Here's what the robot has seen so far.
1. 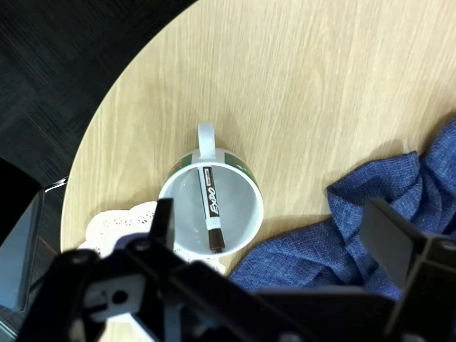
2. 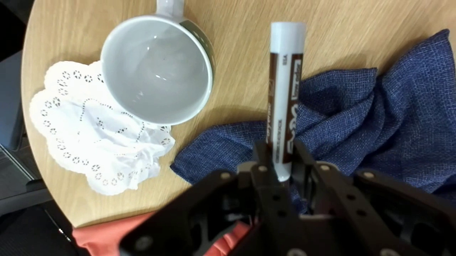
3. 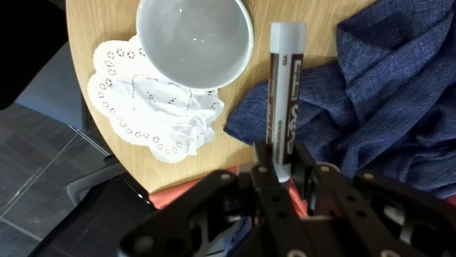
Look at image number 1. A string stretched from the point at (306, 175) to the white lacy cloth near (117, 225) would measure 27.5cm.
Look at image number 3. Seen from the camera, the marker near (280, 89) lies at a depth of 13.9cm.
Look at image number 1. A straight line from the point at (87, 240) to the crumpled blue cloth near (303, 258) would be 31.4cm long.
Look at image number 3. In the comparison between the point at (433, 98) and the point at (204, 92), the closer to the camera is the point at (433, 98).
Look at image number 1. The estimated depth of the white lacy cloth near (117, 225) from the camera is 49.8cm.
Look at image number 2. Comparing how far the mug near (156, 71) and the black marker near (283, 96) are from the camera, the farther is the mug.
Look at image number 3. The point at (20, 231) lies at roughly 279.3cm from the camera.
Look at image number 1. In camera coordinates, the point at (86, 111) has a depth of 115.6cm.
